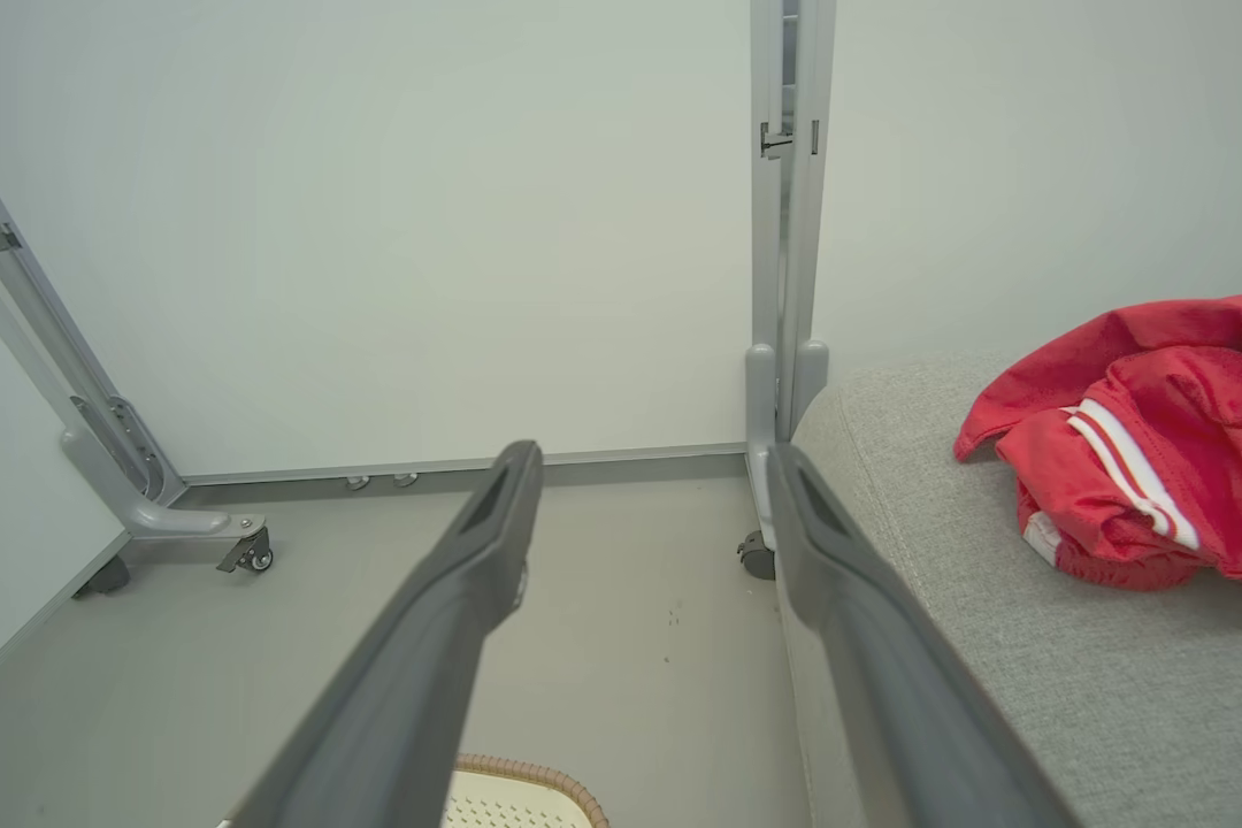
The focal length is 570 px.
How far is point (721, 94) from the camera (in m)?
0.604
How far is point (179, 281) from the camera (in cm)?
74.4
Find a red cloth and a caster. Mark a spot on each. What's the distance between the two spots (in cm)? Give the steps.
Red cloth: pixel (1197, 469), depth ≈ 23.1 cm
Caster: pixel (757, 559), depth ≈ 71.0 cm
Gap across the image ≈ 18.2 cm
Depth gap = 71.0 − 23.1 = 47.9 cm
Straight-line distance = √(gap across the image² + depth gap²) = √(18.2² + 47.9²) = 51.2 cm
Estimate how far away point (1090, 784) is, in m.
0.200
